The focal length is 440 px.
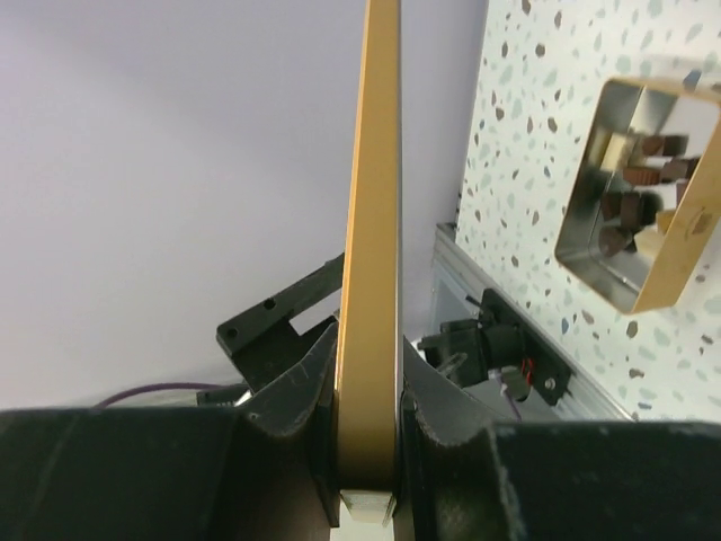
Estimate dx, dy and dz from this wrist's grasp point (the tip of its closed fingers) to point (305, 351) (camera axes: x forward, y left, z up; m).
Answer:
(0.170, 0.044, -0.035)

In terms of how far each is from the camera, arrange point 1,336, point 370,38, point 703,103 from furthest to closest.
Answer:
point 1,336
point 703,103
point 370,38

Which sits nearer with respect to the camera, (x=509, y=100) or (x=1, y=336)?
(x=509, y=100)

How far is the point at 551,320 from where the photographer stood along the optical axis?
0.581 meters

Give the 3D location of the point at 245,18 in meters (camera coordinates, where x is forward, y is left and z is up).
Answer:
(0.578, 0.164, 0.340)

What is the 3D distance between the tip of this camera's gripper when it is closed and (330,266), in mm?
149

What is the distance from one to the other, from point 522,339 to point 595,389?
12.2cm

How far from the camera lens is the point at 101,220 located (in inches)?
25.81

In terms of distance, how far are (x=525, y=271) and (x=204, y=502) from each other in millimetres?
631

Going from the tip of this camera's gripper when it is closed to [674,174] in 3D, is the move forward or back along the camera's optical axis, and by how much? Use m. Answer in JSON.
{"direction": "forward", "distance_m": 0.219}

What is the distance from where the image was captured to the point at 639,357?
1.488 feet

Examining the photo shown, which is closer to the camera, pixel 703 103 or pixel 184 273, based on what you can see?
pixel 703 103

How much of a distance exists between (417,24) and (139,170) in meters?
0.459

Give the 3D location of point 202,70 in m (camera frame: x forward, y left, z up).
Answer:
(0.594, 0.226, 0.280)

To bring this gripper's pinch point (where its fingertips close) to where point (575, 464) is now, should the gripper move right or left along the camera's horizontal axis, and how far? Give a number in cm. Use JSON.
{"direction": "right", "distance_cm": 1.6}

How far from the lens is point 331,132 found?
692 millimetres

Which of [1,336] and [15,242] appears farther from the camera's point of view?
[1,336]

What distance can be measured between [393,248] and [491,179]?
608 mm

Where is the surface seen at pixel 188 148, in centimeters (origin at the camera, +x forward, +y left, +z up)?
(64.0, 26.2, 18.7)

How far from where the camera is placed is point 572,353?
0.549 m

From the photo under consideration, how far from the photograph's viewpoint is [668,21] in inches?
14.82

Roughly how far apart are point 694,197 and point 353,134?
0.489 m

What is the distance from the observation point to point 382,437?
8.4cm

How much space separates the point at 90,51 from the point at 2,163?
0.641 ft

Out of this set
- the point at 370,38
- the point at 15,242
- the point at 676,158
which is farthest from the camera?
the point at 15,242

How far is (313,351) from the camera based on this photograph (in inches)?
4.40

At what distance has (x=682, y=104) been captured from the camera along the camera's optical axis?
371 millimetres
